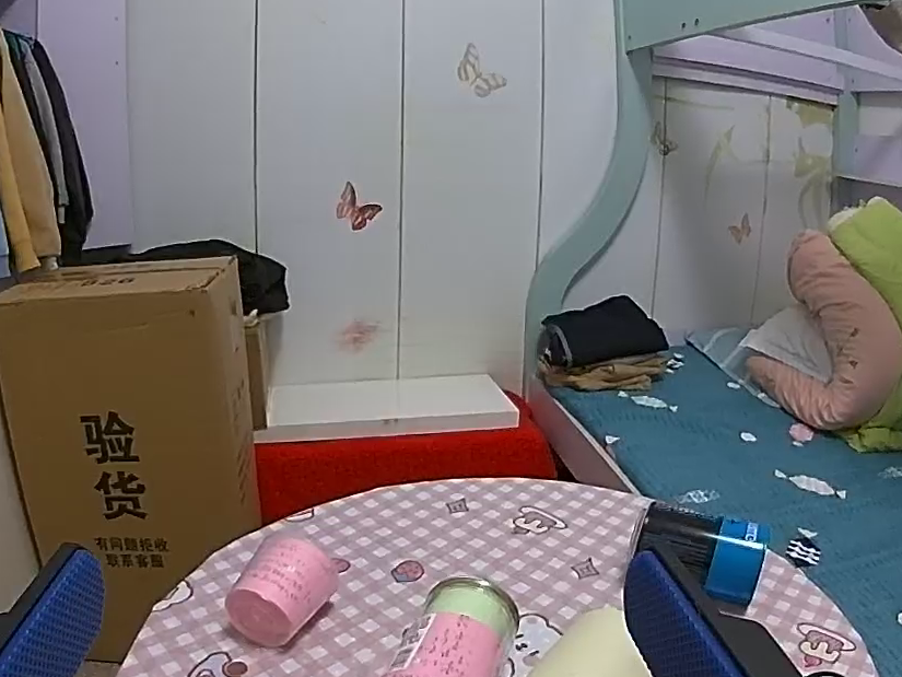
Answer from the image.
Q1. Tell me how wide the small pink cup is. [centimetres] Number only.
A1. 6.0

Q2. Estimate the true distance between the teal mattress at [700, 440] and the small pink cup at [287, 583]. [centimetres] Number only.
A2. 125.1

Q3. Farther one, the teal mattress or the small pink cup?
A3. teal mattress

